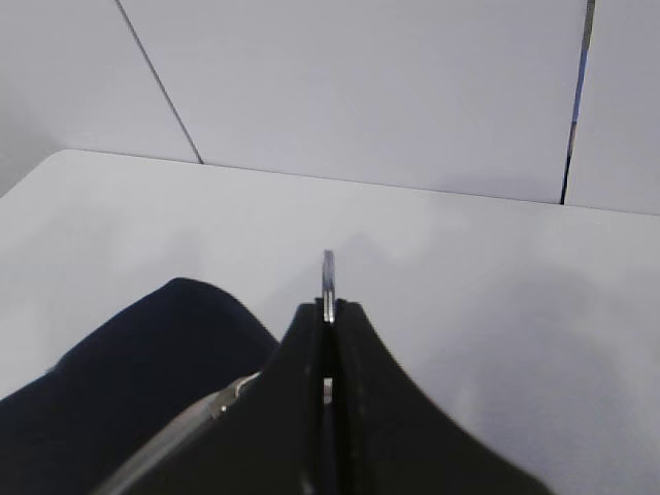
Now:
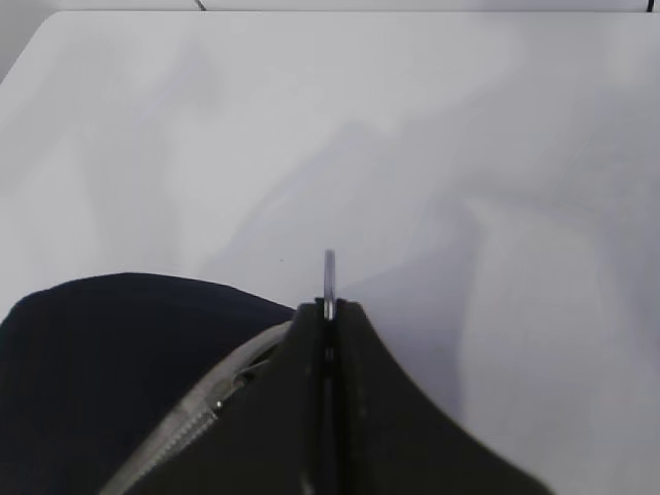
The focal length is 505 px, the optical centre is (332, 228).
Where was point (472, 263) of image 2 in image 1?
hidden
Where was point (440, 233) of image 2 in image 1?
hidden
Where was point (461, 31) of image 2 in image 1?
[414, 202]
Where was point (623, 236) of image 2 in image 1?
[547, 377]
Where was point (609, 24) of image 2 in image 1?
[529, 209]
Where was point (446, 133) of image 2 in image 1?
[401, 281]
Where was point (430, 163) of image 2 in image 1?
[387, 305]
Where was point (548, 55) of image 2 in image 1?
[482, 227]
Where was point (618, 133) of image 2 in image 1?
[538, 292]
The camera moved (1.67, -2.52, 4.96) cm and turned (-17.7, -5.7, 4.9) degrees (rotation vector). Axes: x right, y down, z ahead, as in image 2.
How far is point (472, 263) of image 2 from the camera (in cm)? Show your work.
Same point in image 1: hidden, so can't triangulate
Depth by eye: about 32.2 cm
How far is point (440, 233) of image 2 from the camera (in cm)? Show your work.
Same point in image 1: hidden, so can't triangulate
Depth by eye: about 33.8 cm
